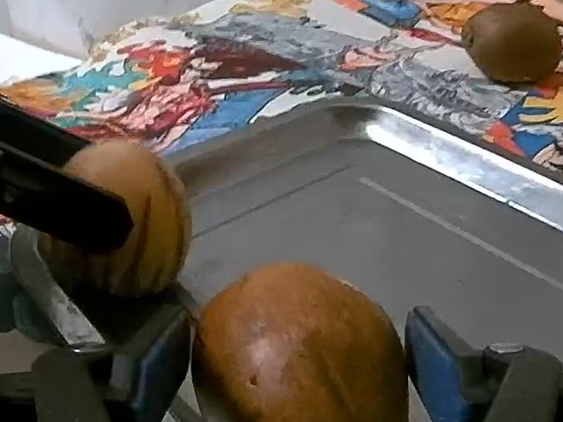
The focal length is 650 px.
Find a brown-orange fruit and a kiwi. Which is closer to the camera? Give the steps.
Brown-orange fruit: pixel (297, 359), depth ≈ 12.0 cm
Kiwi: pixel (509, 41), depth ≈ 37.8 cm
Compare the depths: 12.0 < 37.8
Answer: brown-orange fruit
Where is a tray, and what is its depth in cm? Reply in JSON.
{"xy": [365, 190], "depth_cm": 29.0}
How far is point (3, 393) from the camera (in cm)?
8.6
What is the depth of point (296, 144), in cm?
31.8
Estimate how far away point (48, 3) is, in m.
1.119
